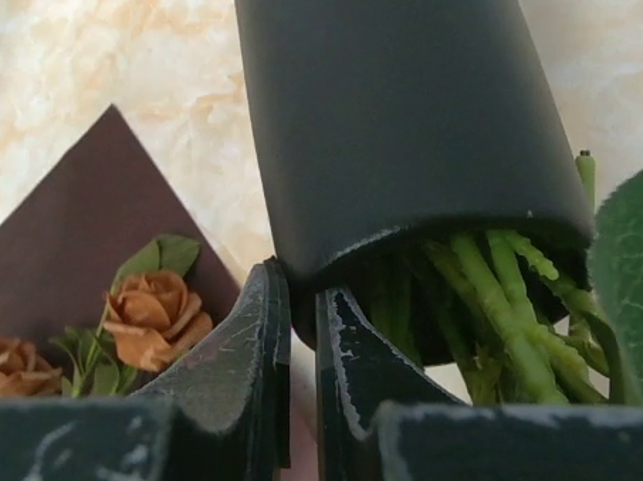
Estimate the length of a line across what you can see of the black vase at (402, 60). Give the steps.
Real span ≈ 7.1 cm
Opposite edges: (247, 83), (531, 42)
Span in pixels = √((531 − 247)² + (83 − 42)²) = 287 px
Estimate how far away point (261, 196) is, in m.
0.295
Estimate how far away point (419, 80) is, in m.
0.131
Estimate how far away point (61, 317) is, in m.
0.325
